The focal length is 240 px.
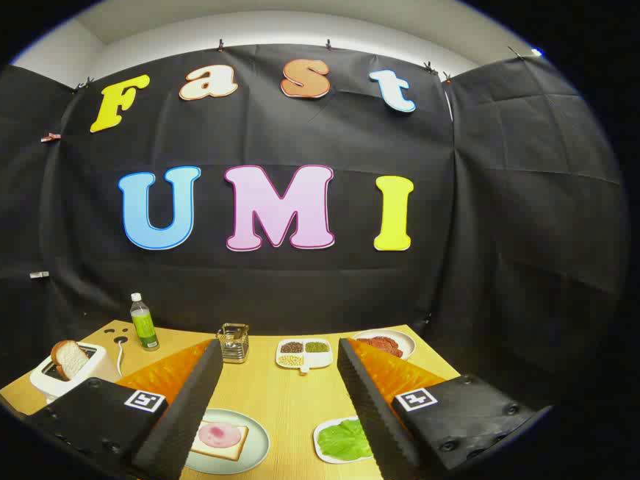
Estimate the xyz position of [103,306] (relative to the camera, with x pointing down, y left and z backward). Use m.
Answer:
(0.328, 0.911, -0.683)

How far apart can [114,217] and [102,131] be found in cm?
48.2

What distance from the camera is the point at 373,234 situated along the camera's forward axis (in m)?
0.859

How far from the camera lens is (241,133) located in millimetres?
740

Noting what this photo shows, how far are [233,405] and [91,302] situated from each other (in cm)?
86.3

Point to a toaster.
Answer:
[69, 374]

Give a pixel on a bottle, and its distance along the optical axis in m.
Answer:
[143, 324], 0.528 m

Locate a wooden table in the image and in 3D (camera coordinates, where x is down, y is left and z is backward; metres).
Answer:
(286, 396), at (0.416, 0.062, -0.443)

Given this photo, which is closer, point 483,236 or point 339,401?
point 339,401

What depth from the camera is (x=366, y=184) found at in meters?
0.839

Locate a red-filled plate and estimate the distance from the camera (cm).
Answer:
[389,342], 65.3 cm

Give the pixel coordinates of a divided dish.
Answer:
(305, 353)

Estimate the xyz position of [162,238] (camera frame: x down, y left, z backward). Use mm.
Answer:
(-9, 551, -718)

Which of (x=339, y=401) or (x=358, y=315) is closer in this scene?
(x=339, y=401)

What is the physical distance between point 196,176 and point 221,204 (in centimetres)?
15.0

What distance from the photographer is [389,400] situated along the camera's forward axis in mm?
72

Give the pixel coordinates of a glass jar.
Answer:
(234, 342)

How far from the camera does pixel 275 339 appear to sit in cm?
74.9

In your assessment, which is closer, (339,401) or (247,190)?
(339,401)

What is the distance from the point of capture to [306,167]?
79.0 cm

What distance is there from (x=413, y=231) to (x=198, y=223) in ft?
2.583

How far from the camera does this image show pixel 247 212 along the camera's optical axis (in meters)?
0.767

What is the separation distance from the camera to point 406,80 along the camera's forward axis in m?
0.845
